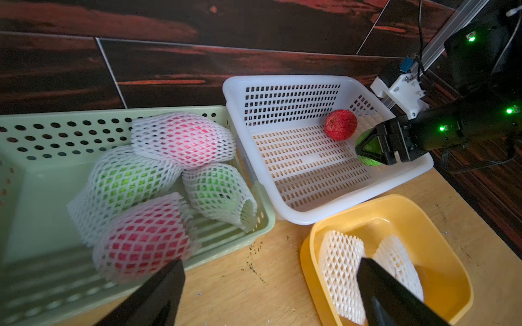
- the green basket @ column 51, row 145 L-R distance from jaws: Left 28 cm.
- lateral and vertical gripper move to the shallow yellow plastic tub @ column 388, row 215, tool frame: Right 23 cm, then down 15 cm.
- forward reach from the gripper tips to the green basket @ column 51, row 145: 16 cm.
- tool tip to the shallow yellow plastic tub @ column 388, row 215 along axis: 21 cm.
